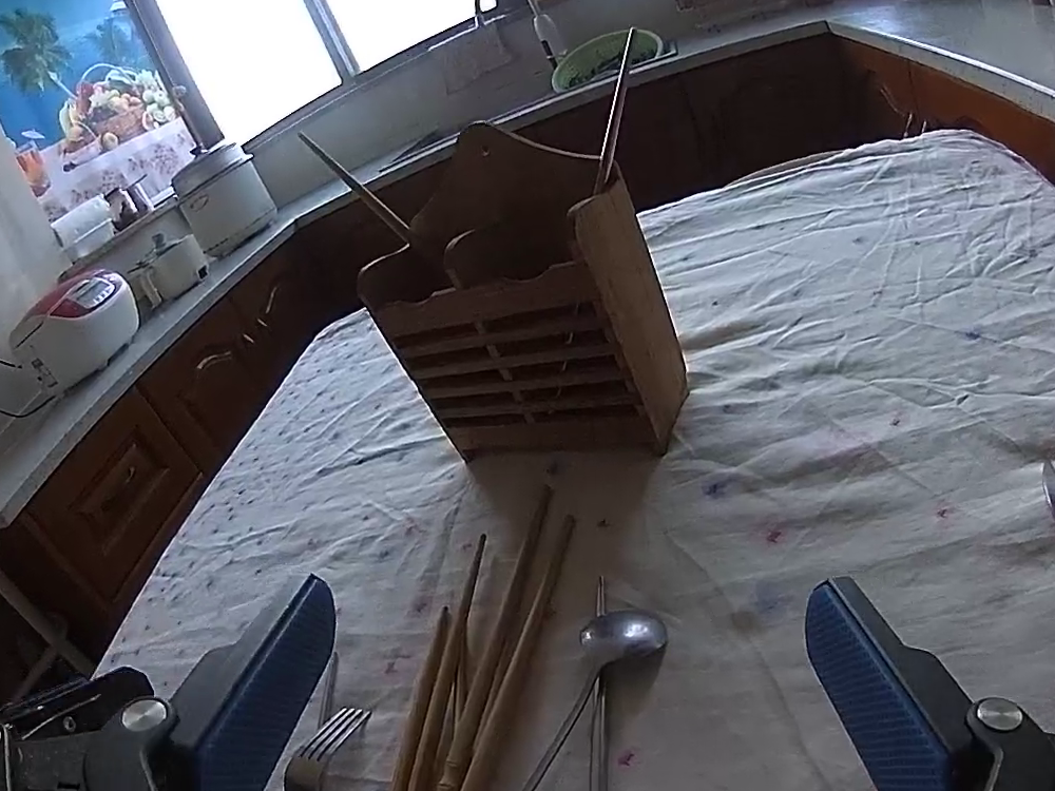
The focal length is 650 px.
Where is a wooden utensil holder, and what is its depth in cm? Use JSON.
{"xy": [555, 346], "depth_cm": 33.0}
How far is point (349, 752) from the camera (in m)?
0.256
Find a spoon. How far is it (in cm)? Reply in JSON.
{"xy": [614, 636], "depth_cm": 25.7}
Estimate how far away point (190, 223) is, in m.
1.665
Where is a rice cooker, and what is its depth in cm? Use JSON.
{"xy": [69, 336], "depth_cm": 109.3}
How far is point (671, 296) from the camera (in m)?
0.485
